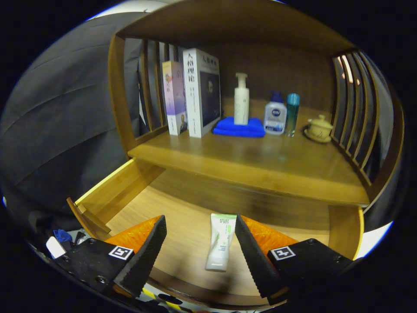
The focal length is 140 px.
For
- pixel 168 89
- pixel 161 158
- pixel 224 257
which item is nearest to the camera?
pixel 224 257

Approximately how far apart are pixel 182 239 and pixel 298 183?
0.231 m

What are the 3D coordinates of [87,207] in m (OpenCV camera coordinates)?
(-0.250, 0.118, 0.194)

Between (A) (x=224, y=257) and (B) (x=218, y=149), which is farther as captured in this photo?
(B) (x=218, y=149)

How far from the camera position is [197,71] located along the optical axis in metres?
0.271

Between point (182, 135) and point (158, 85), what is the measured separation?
186 millimetres

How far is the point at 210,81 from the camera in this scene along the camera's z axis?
339 millimetres

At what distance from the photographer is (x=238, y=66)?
38.8cm

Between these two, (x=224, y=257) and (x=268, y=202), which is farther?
(x=268, y=202)

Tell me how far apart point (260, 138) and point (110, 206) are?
1.348 feet

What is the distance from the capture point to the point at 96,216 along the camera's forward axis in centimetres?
21.4

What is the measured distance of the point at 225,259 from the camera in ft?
0.568

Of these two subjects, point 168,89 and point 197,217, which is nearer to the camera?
point 197,217

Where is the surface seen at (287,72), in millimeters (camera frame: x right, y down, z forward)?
(258, -318, 333)

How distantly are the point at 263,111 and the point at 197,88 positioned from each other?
0.867ft

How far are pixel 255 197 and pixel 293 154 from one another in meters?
0.146

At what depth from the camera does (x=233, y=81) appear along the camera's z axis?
424 mm

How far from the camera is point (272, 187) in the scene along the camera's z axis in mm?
180

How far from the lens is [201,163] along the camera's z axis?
0.811 feet

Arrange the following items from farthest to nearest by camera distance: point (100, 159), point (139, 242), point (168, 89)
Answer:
point (100, 159) → point (168, 89) → point (139, 242)

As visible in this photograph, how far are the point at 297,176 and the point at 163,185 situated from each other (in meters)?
0.321

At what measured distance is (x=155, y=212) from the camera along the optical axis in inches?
11.09

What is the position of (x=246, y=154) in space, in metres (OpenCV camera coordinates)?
(0.074, -0.005, 0.271)
